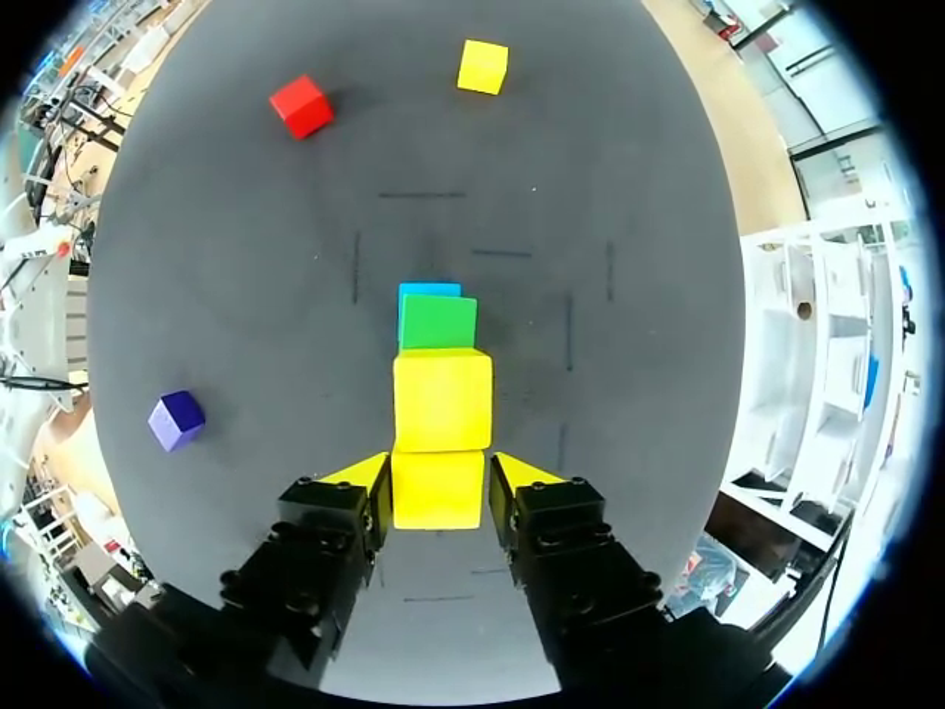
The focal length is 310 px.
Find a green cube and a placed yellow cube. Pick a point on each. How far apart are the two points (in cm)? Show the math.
Green cube: at (434, 321), depth ≈ 11.8 cm
Placed yellow cube: at (437, 486), depth ≈ 9.1 cm
Difference across the image ≈ 5.3 cm
Depth difference = 11.8 - 9.1 = 2.7 cm
Distance = sqrt(difference across the image^2 + depth difference^2) = sqrt(5.3^2 + 2.7^2) = 5.9 cm
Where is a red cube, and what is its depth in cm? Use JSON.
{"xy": [300, 102], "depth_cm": 13.4}
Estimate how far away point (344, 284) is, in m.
0.172
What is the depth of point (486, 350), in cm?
17.9
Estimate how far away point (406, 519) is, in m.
0.091
